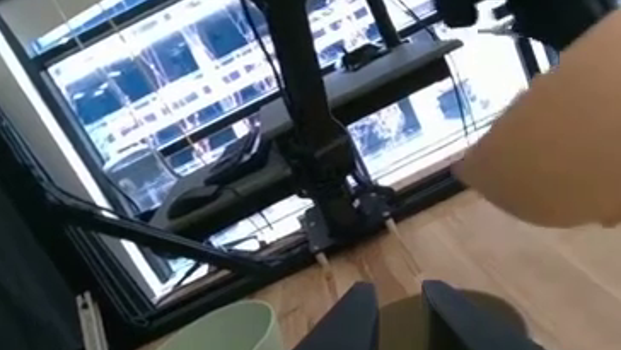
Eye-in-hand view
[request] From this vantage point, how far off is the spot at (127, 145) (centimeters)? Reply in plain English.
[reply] The spot at (127, 145) sits 371 centimeters from the camera.
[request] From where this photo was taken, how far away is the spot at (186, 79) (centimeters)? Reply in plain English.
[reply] The depth of the spot at (186, 79) is 364 centimeters.
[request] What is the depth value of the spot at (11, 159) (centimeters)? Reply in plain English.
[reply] The range from the camera to the spot at (11, 159) is 76 centimeters.
